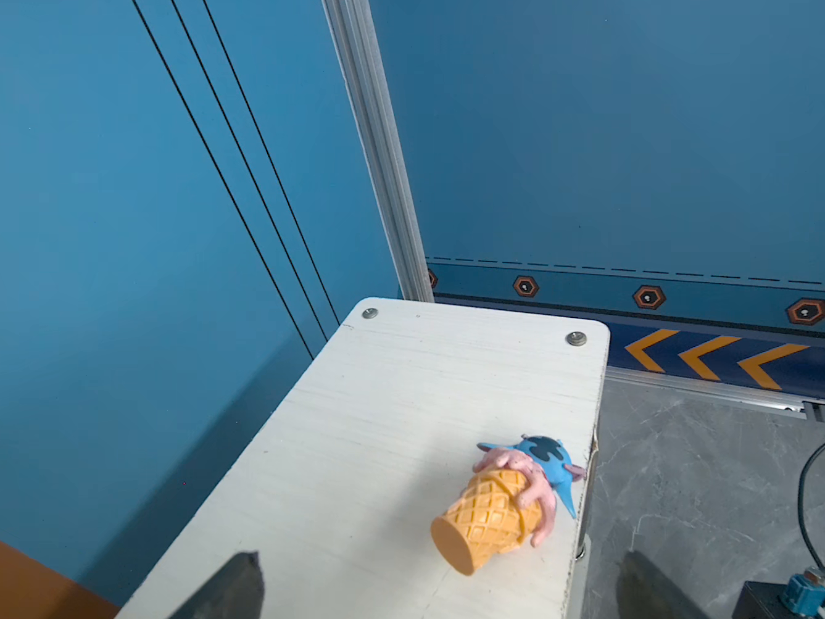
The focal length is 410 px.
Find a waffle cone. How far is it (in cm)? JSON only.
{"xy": [484, 524], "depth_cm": 15.2}
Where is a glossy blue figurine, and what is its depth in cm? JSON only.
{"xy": [546, 449], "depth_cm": 18.2}
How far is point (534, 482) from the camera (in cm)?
16.0
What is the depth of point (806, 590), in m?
0.22
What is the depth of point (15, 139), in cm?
29.1
